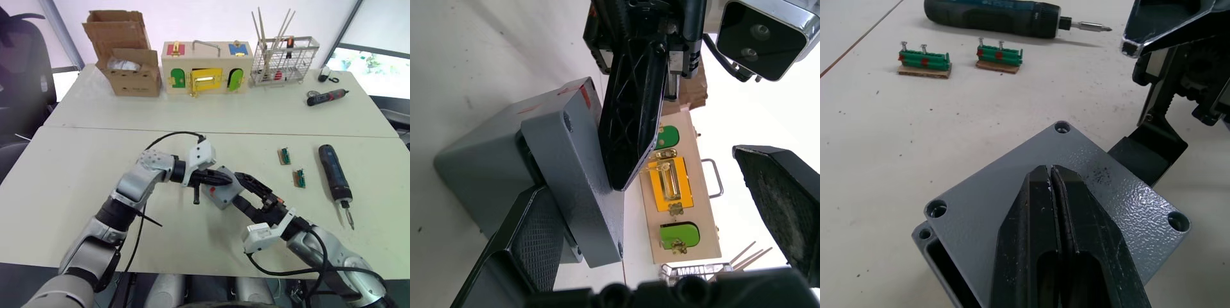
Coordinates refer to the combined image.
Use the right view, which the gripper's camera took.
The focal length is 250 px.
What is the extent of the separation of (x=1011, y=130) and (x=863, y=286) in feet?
0.449

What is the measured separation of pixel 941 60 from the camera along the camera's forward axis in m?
0.241

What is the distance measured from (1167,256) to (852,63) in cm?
30.0

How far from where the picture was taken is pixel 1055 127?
0.133m

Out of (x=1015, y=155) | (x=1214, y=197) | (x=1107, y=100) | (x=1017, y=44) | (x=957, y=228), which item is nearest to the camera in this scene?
(x=957, y=228)

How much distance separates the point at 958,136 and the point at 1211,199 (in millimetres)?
193

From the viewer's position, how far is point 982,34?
310mm

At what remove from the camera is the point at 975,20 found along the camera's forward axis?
303 millimetres

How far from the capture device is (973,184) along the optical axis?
10.5 centimetres

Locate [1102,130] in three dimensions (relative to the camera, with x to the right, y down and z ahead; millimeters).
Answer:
(67, -19, 217)

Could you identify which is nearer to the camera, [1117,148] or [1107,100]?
[1117,148]

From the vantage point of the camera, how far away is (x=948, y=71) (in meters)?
0.247

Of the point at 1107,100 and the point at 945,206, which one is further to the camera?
the point at 1107,100

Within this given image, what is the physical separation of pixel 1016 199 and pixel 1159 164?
0.087 m

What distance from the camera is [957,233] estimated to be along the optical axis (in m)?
0.090

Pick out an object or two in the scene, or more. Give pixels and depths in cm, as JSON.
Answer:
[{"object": "grey lid", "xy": [1095, 186], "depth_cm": 10.7}, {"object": "grey box", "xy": [931, 239], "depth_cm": 10.1}]

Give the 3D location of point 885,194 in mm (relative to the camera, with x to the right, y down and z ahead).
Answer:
(-89, 26, 158)

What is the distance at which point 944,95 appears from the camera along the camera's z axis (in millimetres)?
228
